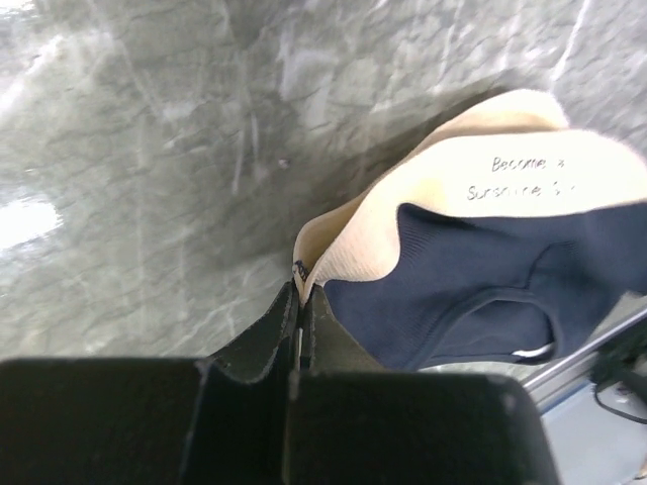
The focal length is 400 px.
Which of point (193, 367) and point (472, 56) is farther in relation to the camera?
point (472, 56)

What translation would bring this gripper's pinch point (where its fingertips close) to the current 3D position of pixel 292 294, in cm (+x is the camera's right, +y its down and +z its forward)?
(-0.4, -0.2, -2.1)

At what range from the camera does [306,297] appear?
127 millimetres

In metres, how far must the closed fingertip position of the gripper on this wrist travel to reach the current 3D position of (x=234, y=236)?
0.039

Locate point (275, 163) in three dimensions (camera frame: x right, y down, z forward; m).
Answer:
(-0.018, -0.032, 0.155)

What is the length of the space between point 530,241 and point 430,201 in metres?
0.085

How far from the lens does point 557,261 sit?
0.240m

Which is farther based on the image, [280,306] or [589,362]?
[589,362]

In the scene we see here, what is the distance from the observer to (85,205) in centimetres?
13.3

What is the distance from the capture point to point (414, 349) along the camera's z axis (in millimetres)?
211

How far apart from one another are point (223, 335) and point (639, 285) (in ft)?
0.887

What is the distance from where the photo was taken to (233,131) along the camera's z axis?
14.3cm

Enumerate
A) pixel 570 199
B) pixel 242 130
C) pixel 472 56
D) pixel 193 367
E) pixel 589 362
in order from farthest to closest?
pixel 589 362, pixel 570 199, pixel 472 56, pixel 242 130, pixel 193 367

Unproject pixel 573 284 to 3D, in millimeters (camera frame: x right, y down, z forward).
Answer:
(161, 25, 251)

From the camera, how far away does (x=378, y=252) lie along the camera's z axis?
6.64 inches

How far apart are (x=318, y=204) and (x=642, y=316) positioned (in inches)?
15.89

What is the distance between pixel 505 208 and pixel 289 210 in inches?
4.50

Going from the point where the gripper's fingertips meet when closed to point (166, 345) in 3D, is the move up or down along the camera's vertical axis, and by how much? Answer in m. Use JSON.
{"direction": "down", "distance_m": 0.026}

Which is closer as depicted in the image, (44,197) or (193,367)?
(193,367)

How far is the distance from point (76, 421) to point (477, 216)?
0.645 feet

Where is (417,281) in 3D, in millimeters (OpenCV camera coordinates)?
(49, 19, 205)

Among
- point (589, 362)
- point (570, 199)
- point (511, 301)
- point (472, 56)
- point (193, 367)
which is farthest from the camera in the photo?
point (589, 362)

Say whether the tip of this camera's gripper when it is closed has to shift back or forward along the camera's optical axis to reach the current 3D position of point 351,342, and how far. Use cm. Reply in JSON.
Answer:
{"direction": "back", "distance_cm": 5.9}

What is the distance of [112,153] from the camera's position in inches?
5.09

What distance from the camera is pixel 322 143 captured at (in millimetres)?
160

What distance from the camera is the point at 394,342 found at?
0.210 metres

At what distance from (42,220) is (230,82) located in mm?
78
